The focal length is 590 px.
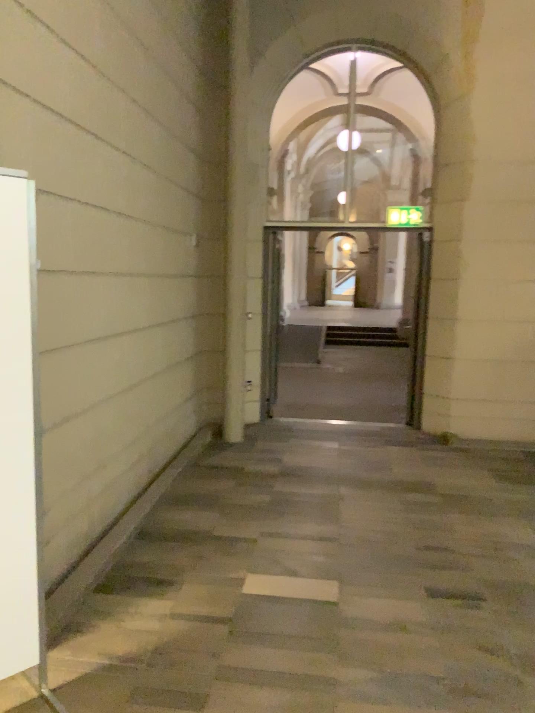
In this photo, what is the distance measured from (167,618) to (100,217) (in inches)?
85.5

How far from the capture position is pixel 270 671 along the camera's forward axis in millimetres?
2412

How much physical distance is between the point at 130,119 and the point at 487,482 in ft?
12.3

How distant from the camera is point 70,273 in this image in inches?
119

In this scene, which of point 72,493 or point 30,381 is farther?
point 72,493

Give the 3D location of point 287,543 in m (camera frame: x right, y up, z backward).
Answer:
(0.12, -1.18, -3.57)

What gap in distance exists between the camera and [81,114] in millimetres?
3064

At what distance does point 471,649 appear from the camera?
2.58 m

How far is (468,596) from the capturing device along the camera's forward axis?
9.89ft

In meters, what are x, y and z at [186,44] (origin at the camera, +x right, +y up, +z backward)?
(-0.66, 2.53, -4.91)

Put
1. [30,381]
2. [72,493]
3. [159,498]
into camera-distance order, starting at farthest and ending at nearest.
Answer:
1. [159,498]
2. [72,493]
3. [30,381]

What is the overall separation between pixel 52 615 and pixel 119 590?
37cm

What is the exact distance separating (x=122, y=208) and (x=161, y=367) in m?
1.45

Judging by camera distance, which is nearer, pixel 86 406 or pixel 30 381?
pixel 30 381

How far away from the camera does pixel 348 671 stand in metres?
2.42

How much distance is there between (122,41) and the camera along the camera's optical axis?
360 centimetres

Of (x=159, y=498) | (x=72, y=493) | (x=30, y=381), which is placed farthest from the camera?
(x=159, y=498)

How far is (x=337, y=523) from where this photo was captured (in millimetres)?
3869

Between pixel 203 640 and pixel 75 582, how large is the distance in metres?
0.76

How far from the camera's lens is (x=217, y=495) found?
4297mm

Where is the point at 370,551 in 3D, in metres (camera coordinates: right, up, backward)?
(0.61, -1.20, -3.48)

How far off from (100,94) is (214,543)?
8.77 ft
